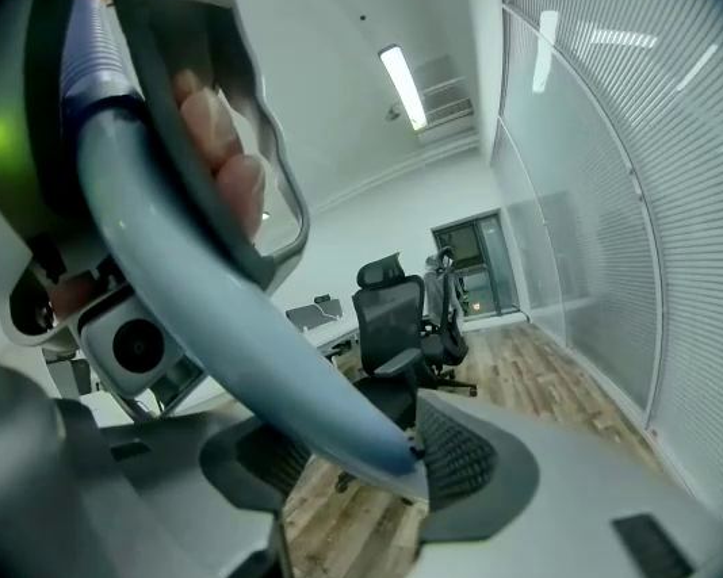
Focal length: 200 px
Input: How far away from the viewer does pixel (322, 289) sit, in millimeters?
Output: From where the picture was taken, pixel (322, 289) is about 4645 mm away.
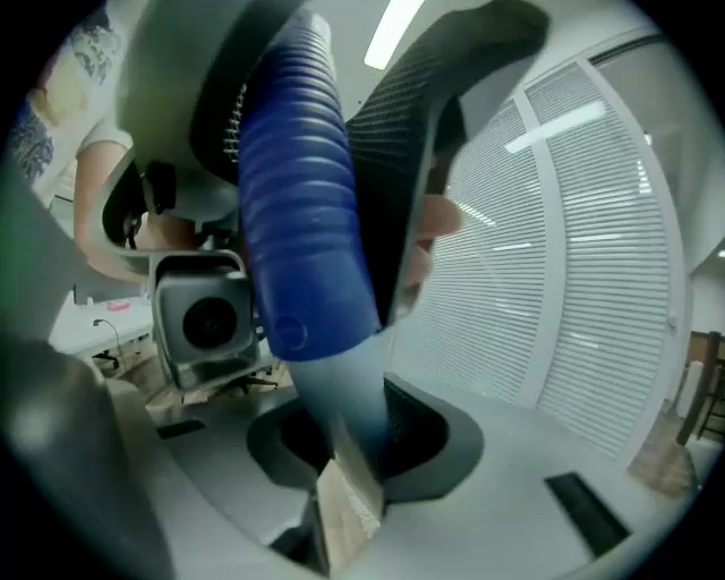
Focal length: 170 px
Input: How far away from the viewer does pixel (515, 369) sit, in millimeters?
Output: From where the picture was taken, pixel (515, 369) is about 607 mm away.
